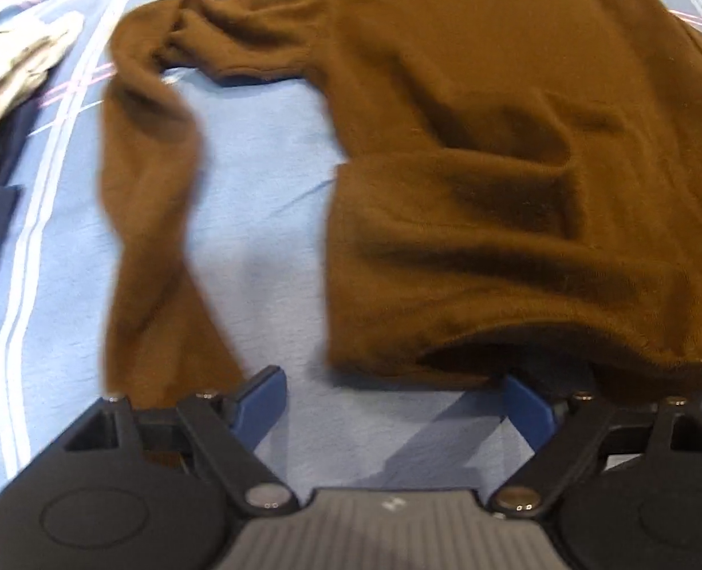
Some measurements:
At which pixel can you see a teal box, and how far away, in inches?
I can't see the teal box here.

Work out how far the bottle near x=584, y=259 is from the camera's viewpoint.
I don't see the bottle anywhere in the frame.

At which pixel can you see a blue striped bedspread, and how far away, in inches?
x=251, y=188, 8.0 inches

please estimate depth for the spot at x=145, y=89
7.8 inches

